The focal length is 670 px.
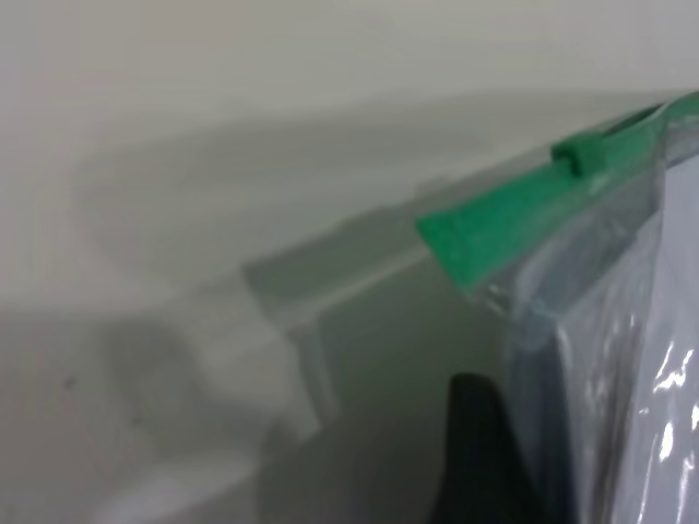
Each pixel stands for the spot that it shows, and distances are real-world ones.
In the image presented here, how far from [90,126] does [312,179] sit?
0.152ft

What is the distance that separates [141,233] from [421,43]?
0.10m

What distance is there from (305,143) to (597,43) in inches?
5.66

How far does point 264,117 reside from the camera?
0.14m

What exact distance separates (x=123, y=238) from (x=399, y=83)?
0.08 meters

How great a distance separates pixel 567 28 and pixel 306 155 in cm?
12.7

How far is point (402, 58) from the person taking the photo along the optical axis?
0.17m

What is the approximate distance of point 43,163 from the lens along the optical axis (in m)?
0.12

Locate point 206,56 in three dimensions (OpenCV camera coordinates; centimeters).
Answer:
(-3.1, -4.4, 13.9)

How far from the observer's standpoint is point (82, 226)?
0.12 m

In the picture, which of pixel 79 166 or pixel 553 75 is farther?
pixel 553 75

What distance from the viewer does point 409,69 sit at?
0.17m

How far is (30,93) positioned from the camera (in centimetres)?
11.3

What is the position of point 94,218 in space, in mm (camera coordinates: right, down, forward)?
(-45, -9, 117)

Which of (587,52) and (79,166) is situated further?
(587,52)

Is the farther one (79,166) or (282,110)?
(282,110)

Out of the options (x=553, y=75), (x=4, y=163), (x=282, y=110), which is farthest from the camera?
(x=553, y=75)

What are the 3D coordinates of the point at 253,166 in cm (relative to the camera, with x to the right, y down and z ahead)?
(-2.1, -2.1, 13.8)

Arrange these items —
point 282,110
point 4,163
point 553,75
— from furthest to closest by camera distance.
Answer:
point 553,75 → point 282,110 → point 4,163

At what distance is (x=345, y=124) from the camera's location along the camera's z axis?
156 mm

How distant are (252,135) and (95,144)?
0.103ft

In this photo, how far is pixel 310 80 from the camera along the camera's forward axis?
0.498 feet

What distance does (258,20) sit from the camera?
0.15 metres
